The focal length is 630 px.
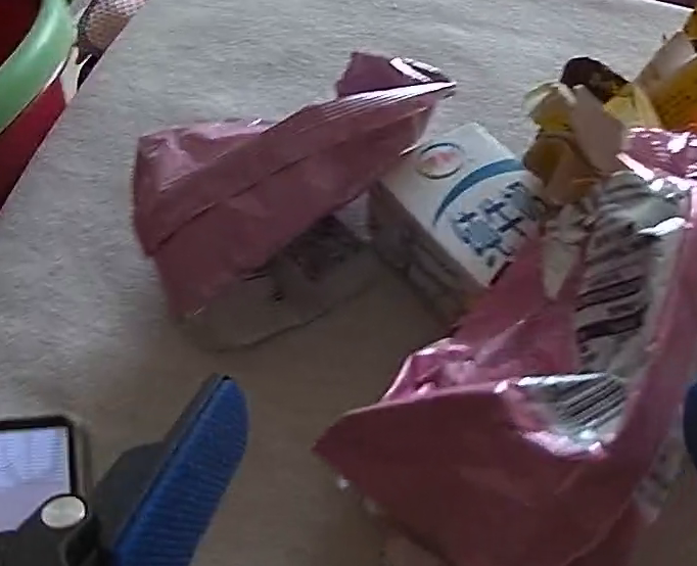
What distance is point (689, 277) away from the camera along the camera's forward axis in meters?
0.126

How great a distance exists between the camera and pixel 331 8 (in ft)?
1.131

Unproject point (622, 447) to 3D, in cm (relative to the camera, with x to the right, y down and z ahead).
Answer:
(5.1, 3.3, 11.1)

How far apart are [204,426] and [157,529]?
0.023 meters

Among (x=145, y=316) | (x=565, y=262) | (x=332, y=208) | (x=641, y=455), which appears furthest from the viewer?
(x=145, y=316)

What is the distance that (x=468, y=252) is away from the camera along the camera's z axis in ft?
0.656

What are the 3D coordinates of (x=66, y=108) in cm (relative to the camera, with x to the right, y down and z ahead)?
(-15.1, -8.5, 29.8)

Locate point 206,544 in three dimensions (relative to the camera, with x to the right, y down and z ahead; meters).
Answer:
(-0.048, 0.083, 0.186)

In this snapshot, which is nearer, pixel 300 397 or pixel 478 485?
pixel 478 485

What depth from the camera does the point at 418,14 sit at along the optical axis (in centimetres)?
34.2

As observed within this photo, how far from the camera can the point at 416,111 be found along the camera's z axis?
221 millimetres

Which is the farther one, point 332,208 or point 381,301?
point 381,301

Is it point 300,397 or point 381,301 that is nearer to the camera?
point 300,397

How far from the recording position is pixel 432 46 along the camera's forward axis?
12.75 inches

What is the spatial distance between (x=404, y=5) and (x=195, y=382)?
0.826 ft

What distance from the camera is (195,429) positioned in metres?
0.099

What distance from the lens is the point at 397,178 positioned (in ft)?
0.721

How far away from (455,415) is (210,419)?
2.07 inches

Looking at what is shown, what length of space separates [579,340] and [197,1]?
12.43 inches

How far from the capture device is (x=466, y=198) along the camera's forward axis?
0.699ft

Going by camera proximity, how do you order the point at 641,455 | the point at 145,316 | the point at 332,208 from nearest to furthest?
the point at 641,455
the point at 332,208
the point at 145,316

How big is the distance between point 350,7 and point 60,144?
18.3cm

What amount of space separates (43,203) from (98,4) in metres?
0.794
